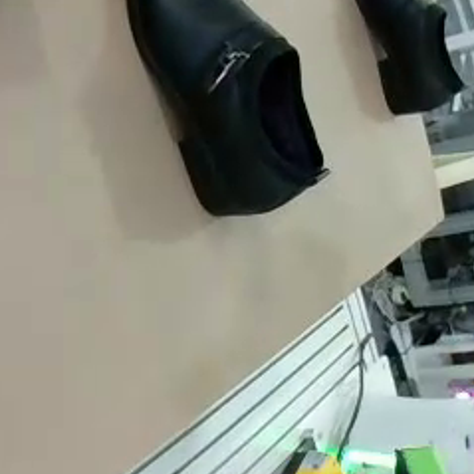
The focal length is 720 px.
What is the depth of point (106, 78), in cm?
52.6
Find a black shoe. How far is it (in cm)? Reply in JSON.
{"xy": [227, 72], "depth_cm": 52.5}
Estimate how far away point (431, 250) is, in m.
2.758
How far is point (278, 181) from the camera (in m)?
0.547
